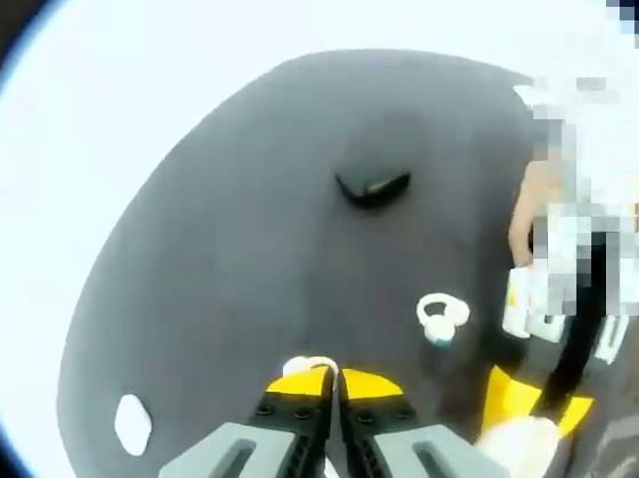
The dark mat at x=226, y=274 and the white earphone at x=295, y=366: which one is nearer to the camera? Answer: white earphone
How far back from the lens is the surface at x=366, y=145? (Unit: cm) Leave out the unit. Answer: 20.8
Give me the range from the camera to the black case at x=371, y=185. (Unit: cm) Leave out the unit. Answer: 16.4
